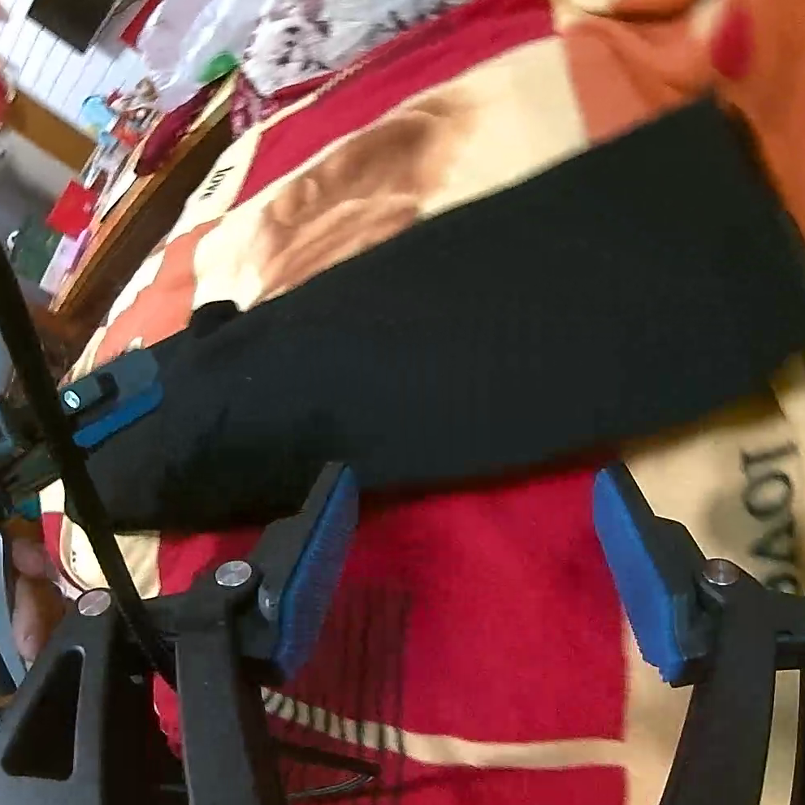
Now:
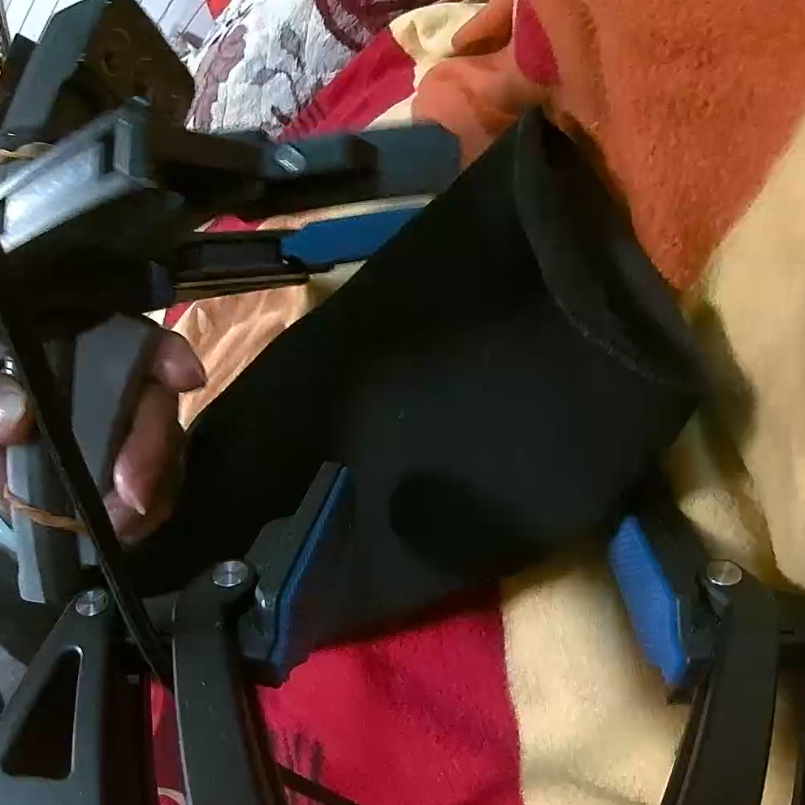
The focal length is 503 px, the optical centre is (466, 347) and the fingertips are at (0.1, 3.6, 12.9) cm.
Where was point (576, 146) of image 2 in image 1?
[739, 131]
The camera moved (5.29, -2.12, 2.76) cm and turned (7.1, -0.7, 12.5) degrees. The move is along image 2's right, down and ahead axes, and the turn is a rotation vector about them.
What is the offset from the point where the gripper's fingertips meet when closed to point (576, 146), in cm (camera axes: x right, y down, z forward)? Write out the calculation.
Match in image 1: (739, 131)
Lens distortion: too large to triangulate
Estimated depth ≈ 12.4 cm
Right of the camera ≈ 2.9 cm
Down from the camera ≈ -5.3 cm
Offset = (right, down, depth) - fingertips = (2.9, -5.3, 12.4) - (0.1, 3.6, 12.9) = (2.8, -8.9, -0.5) cm
Between the fingers? no
